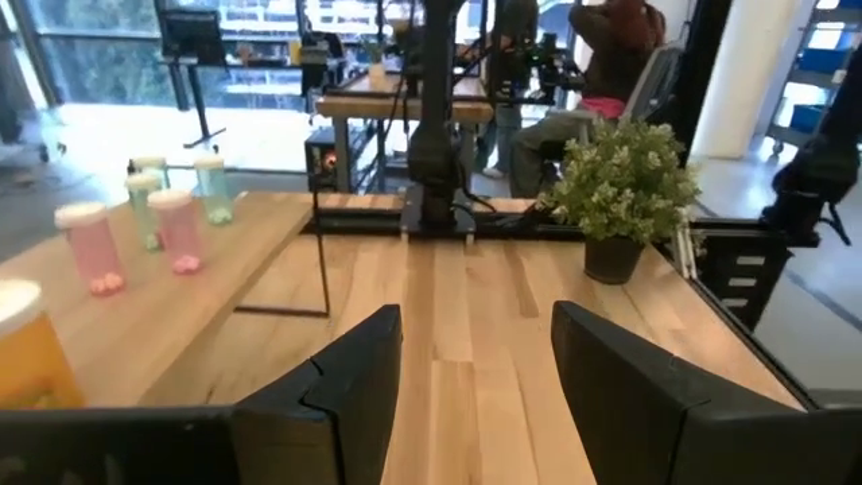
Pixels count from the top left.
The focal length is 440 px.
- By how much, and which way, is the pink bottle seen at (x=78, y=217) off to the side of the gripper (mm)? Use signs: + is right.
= -240
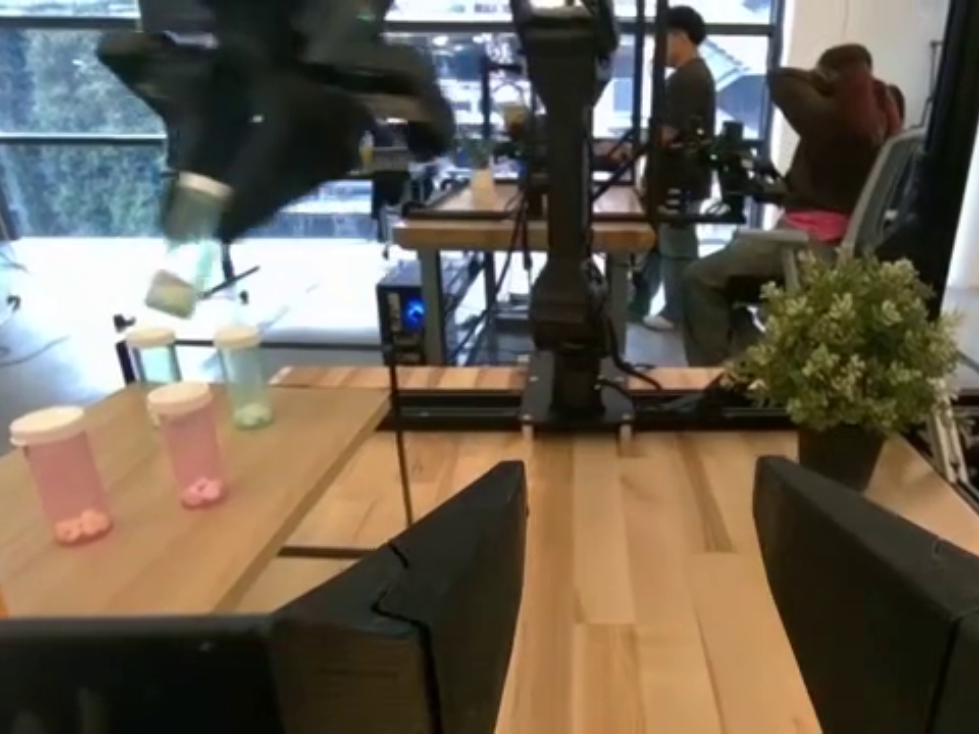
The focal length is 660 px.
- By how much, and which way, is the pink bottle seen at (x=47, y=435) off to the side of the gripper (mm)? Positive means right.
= -243
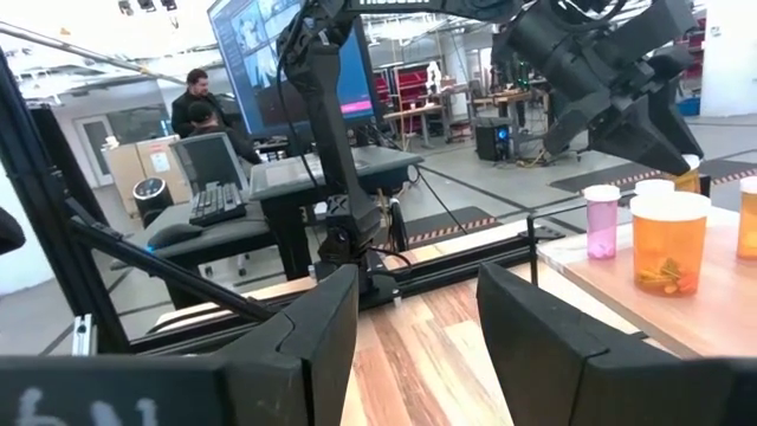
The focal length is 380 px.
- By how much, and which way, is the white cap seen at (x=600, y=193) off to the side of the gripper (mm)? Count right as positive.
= 174
